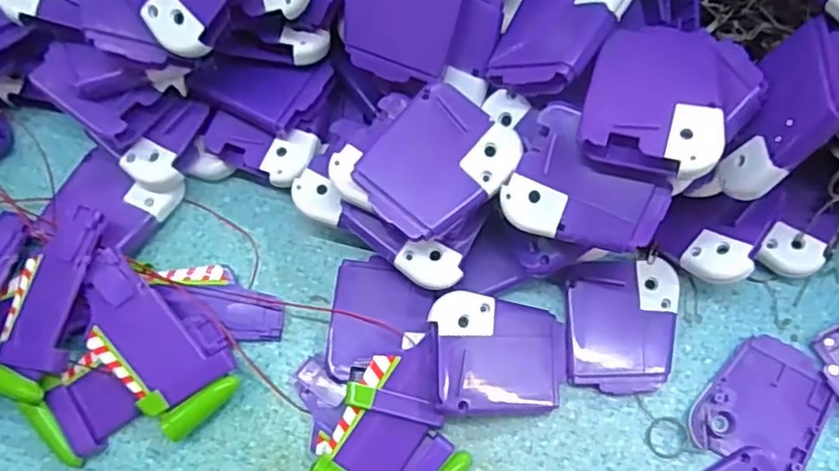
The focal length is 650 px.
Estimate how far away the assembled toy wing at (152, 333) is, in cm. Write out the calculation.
Opposite edges: (90, 267), (227, 403)
Actual size ≈ 8.9 cm
Size in the image = sqrt((227 - 90)^2 + (403 - 267)^2) = 193 px
Depth = focal length * actual size / size in the image = 650 * 8.9 / 193 = 30.0 cm
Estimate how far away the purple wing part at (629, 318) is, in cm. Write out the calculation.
Opposite edges: (622, 259), (622, 395)
Actual size ≈ 6.4 cm
Size in the image = 395 - 259 = 136 px
Depth = focal length * actual size / size in the image = 650 * 6.4 / 136 = 30.6 cm
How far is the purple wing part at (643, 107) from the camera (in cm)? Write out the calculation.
Opposite edges: (652, 27), (653, 175)
Actual size ≈ 5.7 cm
Size in the image = sqrt((653 - 652)^2 + (175 - 27)^2) = 148 px
Depth = focal length * actual size / size in the image = 650 * 5.7 / 148 = 25.0 cm
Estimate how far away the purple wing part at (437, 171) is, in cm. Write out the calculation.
Opposite edges: (485, 111), (385, 222)
Actual size ≈ 6.2 cm
Size in the image = sqrt((485 - 385)^2 + (222 - 111)^2) = 149 px
Depth = focal length * actual size / size in the image = 650 * 6.2 / 149 = 27.0 cm
